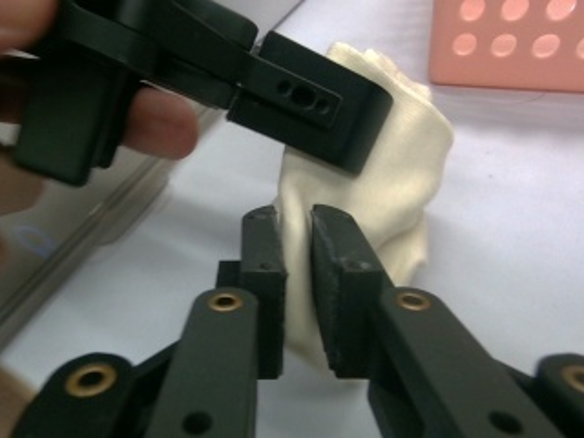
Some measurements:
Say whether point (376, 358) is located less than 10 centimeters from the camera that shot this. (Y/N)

Y

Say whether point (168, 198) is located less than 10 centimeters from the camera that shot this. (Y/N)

N

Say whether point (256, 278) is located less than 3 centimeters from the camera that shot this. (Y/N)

N

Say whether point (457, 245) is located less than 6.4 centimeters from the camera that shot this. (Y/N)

N

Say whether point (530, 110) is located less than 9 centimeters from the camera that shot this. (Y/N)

N

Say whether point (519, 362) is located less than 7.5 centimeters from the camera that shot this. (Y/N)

N

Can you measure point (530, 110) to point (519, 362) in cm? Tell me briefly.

About 11.5 centimeters.

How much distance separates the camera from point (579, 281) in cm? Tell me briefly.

I'd estimate 12.6 centimeters.

